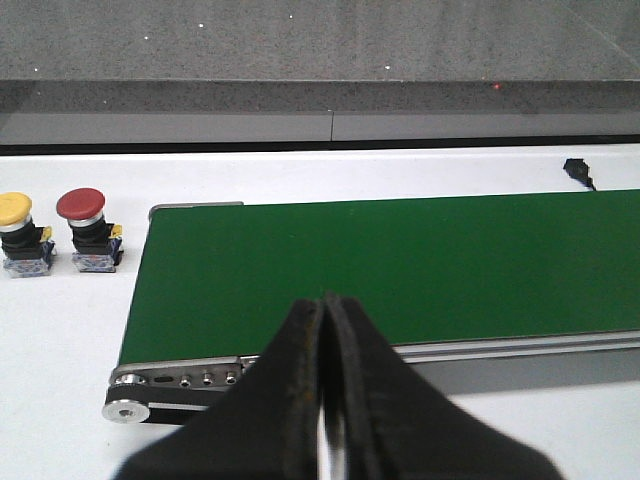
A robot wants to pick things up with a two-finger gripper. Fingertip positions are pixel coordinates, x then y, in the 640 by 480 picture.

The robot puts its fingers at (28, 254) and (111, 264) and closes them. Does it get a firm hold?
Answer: No

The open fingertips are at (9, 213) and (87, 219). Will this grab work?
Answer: No

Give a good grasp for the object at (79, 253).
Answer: [[53, 239], [124, 216]]

